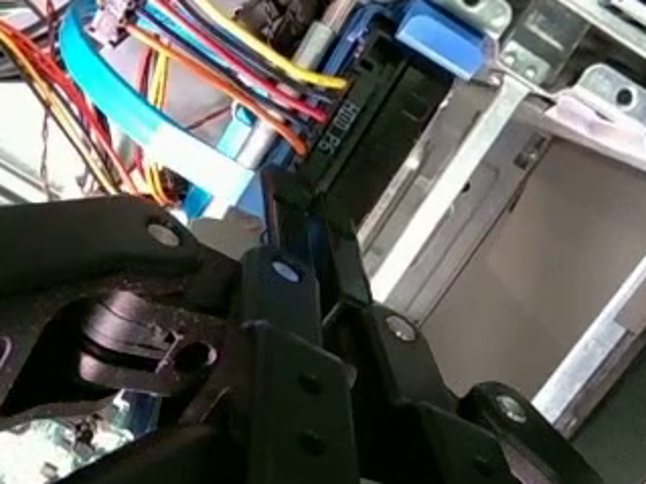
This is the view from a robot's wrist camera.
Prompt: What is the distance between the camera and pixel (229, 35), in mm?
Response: 155 mm

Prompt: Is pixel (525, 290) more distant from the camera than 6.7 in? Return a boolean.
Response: True

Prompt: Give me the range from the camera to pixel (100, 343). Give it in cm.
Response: 11.0 cm

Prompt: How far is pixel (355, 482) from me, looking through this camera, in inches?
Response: 3.3 in

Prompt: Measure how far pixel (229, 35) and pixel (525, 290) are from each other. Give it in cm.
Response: 14.5 cm

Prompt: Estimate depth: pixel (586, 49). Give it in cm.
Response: 16.6 cm

